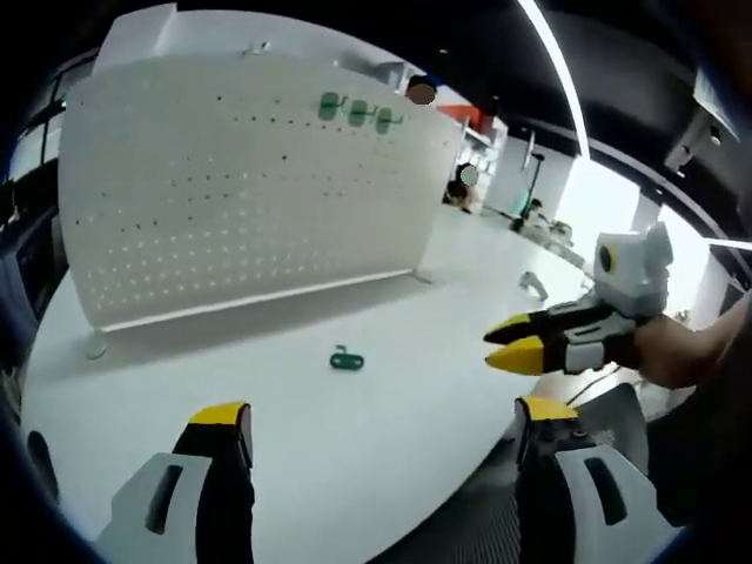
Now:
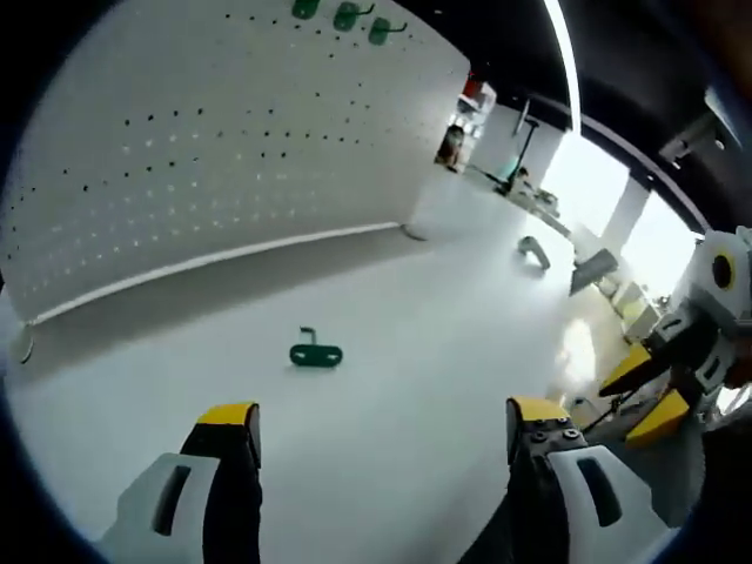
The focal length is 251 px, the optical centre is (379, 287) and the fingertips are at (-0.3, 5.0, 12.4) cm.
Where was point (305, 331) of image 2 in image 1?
[338, 347]
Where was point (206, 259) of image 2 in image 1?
[244, 300]
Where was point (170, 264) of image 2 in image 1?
[213, 303]
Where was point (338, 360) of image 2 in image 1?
[361, 365]
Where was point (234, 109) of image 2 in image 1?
[259, 179]
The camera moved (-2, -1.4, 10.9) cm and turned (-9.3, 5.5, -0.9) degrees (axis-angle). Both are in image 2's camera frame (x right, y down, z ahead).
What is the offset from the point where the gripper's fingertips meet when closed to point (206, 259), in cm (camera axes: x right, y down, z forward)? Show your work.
In image 1: (244, 300)
Lens distortion: too large to triangulate
Estimated depth: about 24.7 cm
Right of the camera: about -20.9 cm
Down from the camera: about -3.4 cm
From the fingertips = (right, down, depth) - fingertips = (-20.9, -3.4, 24.7) - (-0.3, 5.0, 12.4) = (-20.6, -8.4, 12.3) cm
Between the fingers? no
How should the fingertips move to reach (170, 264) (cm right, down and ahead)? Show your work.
In image 1: (213, 303)
Lens distortion: too large to triangulate
Estimated depth: about 21.4 cm
Right of the camera: about -24.2 cm
Down from the camera: about -2.6 cm
From the fingertips = (right, down, depth) - fingertips = (-24.2, -2.6, 21.4) - (-0.3, 5.0, 12.4) = (-23.9, -7.6, 9.0) cm
Between the fingers? no
